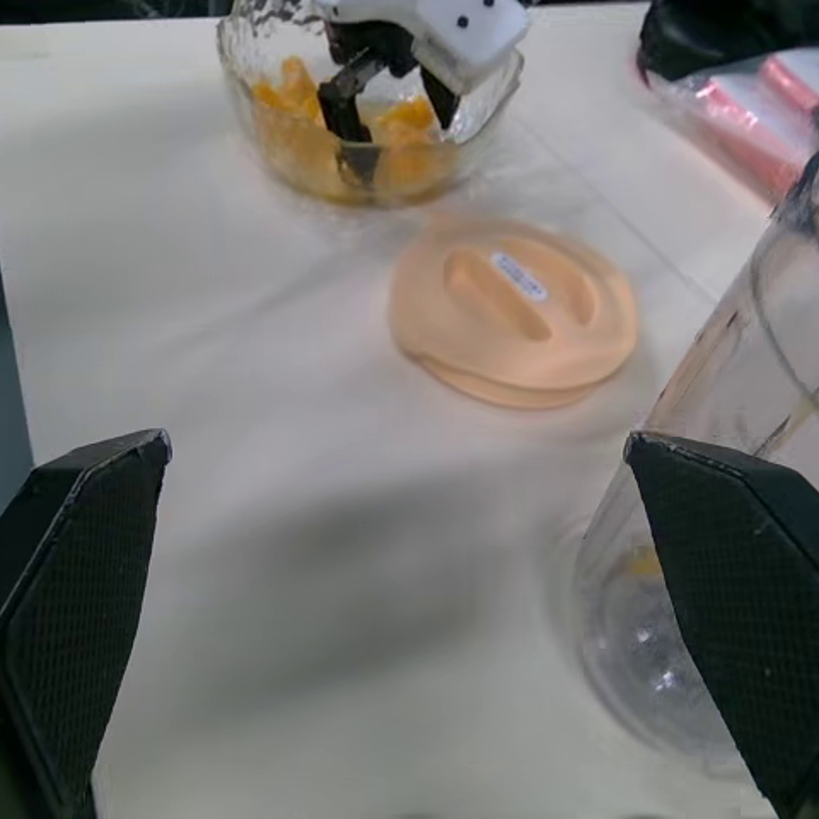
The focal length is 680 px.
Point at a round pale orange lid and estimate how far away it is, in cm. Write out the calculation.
Pixel: (512, 311)
Opposite edges: (394, 278), (631, 351)
Apparent span = √((631 - 394)² + (351 - 278)²) = 248 px
Real span ≈ 12.4 cm
Depth = focal length · real span / apparent span = 680 · 12.4 / 248 = 34.0 cm
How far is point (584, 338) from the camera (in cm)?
33.1
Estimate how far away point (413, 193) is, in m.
0.403
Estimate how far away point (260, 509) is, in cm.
27.1
